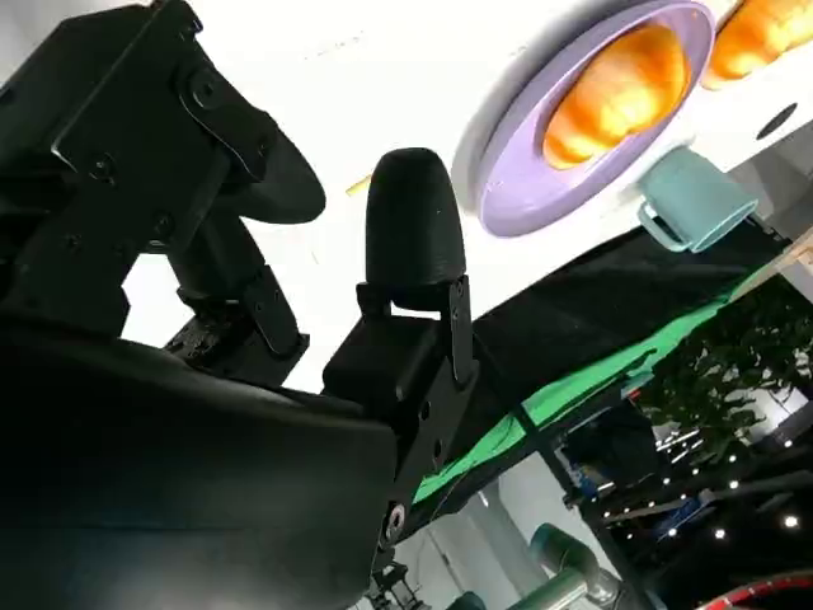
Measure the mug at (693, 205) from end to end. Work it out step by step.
True size ≈ 10.8 cm
Opposite edges: (654, 166), (723, 235)
Size in the image = sqrt((723 - 654)^2 + (235 - 166)^2) = 98 px
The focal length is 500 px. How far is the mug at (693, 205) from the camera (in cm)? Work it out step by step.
Distance from the camera = focal length * true size / size in the image = 500 * 10.8 / 98 = 55.1 cm
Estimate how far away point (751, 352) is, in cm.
379.8
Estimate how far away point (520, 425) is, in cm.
93.9
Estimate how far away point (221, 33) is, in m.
0.181
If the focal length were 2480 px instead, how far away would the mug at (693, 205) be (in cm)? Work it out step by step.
Distance from the camera = focal length * true size / size in the image = 2480 * 10.8 / 98 = 273.3 cm
